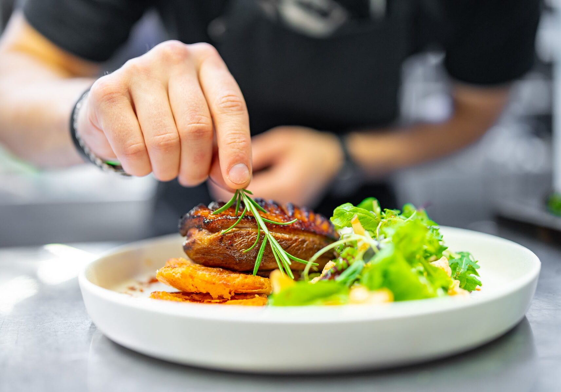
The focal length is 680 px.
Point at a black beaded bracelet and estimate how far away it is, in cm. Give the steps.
Location: (84, 148)
Edges: (72, 109), (121, 175)
Apparent span = √((121 - 72)² + (175 - 109)²) = 82 px
Real span ≈ 6.1 cm
Depth = focal length × real span / apparent span = 680 × 6.1 / 82 = 50.6 cm
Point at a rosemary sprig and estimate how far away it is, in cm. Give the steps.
Location: (262, 227)
Edges: (232, 197), (293, 277)
Apparent span = √((293 - 232)² + (277 - 197)²) = 101 px
Real span ≈ 6.3 cm
Depth = focal length × real span / apparent span = 680 × 6.3 / 101 = 42.4 cm
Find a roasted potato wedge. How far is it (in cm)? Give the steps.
Location: (210, 299)
Edges: (150, 295), (266, 301)
Apparent span = √((266 - 150)² + (301 - 295)²) = 116 px
Real span ≈ 7.1 cm
Depth = focal length × real span / apparent span = 680 × 7.1 / 116 = 41.6 cm
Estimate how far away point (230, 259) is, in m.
0.436
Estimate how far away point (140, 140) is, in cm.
41.8
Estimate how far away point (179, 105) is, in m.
0.420
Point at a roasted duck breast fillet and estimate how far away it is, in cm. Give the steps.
Location: (246, 235)
Edges: (181, 234), (335, 235)
Apparent span = √((335 - 181)² + (235 - 234)²) = 154 px
Real span ≈ 10.0 cm
Depth = focal length × real span / apparent span = 680 × 10.0 / 154 = 44.2 cm
